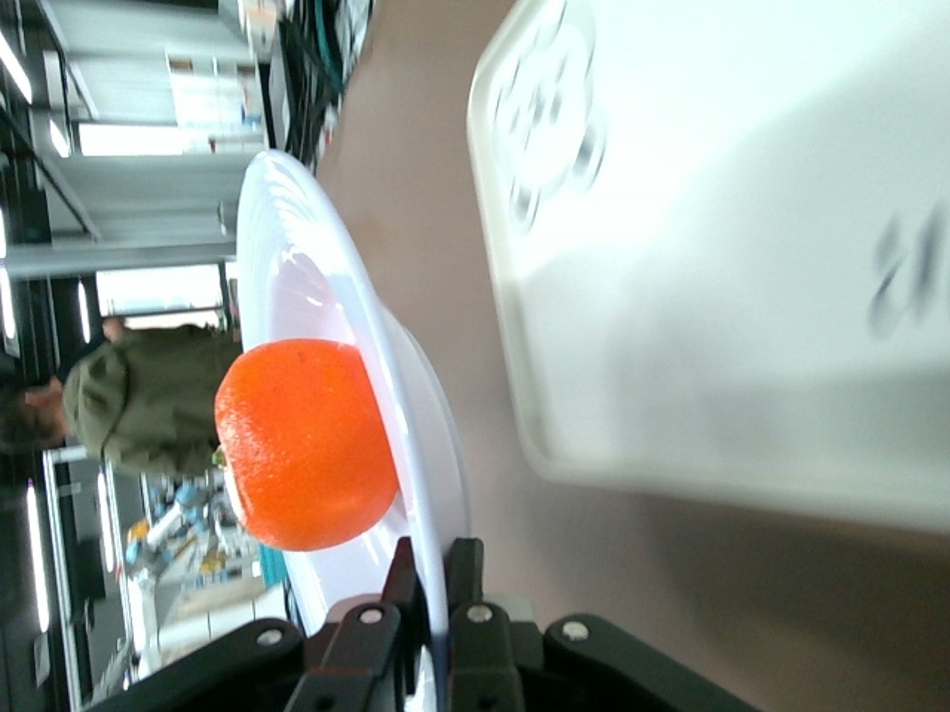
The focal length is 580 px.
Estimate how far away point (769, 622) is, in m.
0.231
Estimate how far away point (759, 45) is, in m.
0.201
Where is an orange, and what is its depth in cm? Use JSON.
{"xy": [302, 433], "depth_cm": 16.4}
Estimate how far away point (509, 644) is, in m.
0.107
